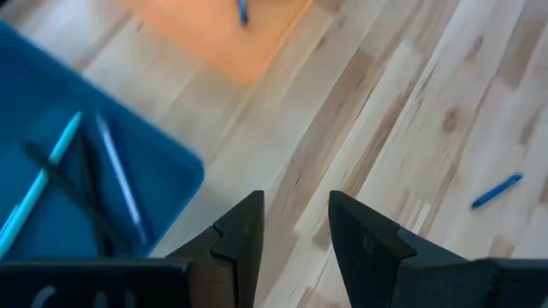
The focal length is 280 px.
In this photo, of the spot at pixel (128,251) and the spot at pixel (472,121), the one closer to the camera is the spot at pixel (128,251).
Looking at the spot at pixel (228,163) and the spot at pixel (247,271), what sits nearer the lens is the spot at pixel (247,271).
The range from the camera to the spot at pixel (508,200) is 0.35m.
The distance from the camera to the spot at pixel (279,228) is 0.29m.
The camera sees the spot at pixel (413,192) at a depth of 0.33m.
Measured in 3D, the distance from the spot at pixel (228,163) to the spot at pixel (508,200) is 0.36m.
